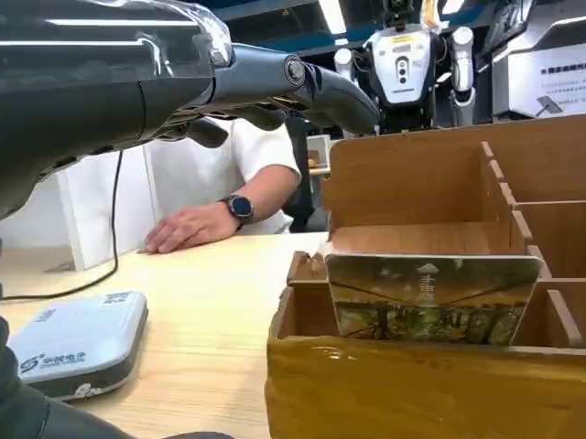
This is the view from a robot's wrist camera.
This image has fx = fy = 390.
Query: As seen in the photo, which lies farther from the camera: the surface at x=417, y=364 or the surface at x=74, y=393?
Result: Seen from the camera, of the surface at x=417, y=364 and the surface at x=74, y=393 the further one is the surface at x=74, y=393.
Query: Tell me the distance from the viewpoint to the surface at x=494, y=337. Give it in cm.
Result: The surface at x=494, y=337 lies at roughly 12.5 cm from the camera.
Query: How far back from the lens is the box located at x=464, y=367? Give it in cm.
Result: The z-distance from the camera to the box located at x=464, y=367 is 12.6 cm.
